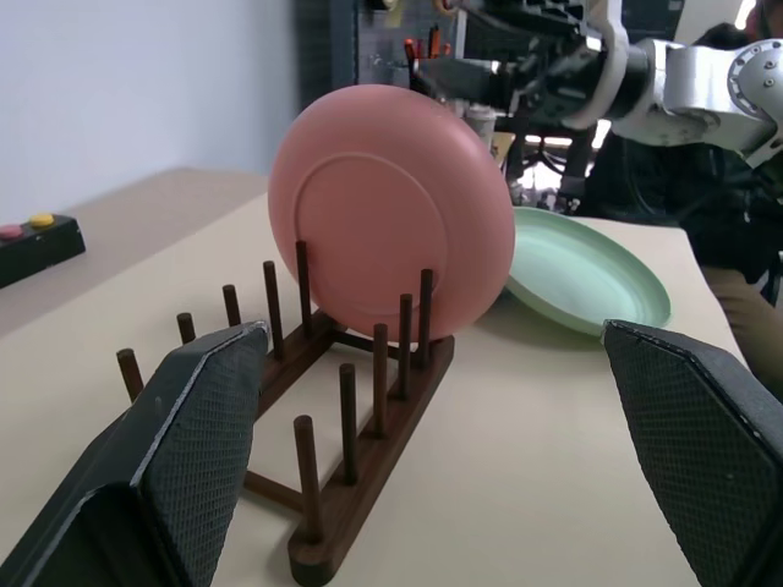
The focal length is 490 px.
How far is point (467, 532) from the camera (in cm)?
25.0
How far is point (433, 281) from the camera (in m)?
0.322
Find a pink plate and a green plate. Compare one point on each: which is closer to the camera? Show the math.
Pink plate: at (393, 192), depth ≈ 30.6 cm
Green plate: at (571, 274), depth ≈ 51.6 cm
Compare the depths: 30.6 < 51.6
Closer to the camera: pink plate
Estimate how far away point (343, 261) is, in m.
0.351
